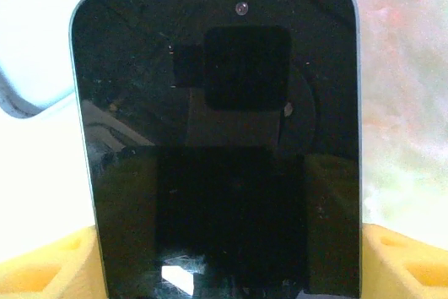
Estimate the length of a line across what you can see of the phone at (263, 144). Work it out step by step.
True size ≈ 6.9 cm
Edges: (87, 159), (359, 137)
Size in the image = √((359 − 87)² + (159 − 137)²) = 273 px
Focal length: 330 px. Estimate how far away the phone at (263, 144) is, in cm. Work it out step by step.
Depth = focal length × true size / size in the image = 330 × 6.9 / 273 = 8.3 cm
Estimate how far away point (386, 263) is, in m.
0.071
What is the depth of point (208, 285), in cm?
8.6
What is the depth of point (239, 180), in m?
0.083
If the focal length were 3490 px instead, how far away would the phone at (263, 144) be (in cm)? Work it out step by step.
Depth = focal length × true size / size in the image = 3490 × 6.9 / 273 = 88.2 cm
